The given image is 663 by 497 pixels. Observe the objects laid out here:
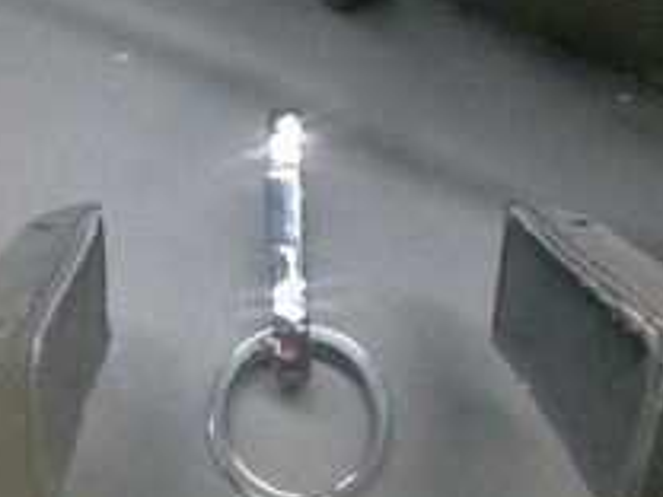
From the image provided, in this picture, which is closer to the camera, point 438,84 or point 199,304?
point 199,304

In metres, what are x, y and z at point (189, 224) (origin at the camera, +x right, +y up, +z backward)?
(-0.028, 0.005, -0.134)

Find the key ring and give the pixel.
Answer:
(298, 418)

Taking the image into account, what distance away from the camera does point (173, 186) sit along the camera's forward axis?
0.137 m

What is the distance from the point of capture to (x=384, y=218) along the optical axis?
13.8 centimetres

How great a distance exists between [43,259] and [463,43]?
111 millimetres

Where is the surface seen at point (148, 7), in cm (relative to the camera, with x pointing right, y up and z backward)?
(-4.3, 5.6, -15.5)

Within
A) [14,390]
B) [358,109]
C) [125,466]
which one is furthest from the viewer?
[358,109]

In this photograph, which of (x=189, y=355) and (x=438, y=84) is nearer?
(x=189, y=355)

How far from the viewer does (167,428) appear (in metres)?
0.119

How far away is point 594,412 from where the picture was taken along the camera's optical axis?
82 millimetres

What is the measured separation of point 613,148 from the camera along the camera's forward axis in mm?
148

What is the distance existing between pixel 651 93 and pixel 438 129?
0.046 metres

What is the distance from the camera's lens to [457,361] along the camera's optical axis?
0.128 meters

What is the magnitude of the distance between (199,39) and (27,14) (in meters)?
0.042

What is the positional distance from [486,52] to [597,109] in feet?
0.085

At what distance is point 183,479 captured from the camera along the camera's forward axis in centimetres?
11.6

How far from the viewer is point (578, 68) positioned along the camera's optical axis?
156 mm
